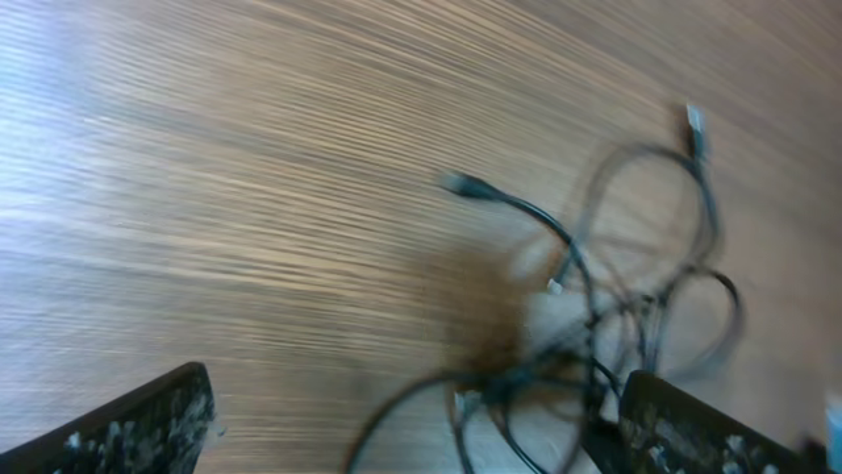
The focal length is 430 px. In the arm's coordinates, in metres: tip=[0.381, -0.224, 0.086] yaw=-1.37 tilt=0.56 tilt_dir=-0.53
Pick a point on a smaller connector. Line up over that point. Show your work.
Smaller connector: pixel (461, 183)
Going straight down, the gripper lands at: (332, 304)
Error right in the image ≈ 0.061 m
Error up in the image ≈ 0.055 m
Image right, in the arm's axes = (cos(yaw), sin(yaw)) = (cos(-1.37), sin(-1.37)) = (0.199, -0.980)
Image up, in the arm's axes = (-sin(yaw), cos(yaw)) = (0.980, 0.199)
Move = error right × image right + error up × image up = 0.061 × (0.199, -0.980) + 0.055 × (0.980, 0.199) = (0.066, -0.049) m
New position = tip + move = (0.381, -0.224) + (0.066, -0.049) = (0.447, -0.273) m
Length of the move = √(0.066² + (-0.049)²) = 0.082 m
Lined up before the move (within 0.02 m)? 0.082 ≥ 0.02, so no
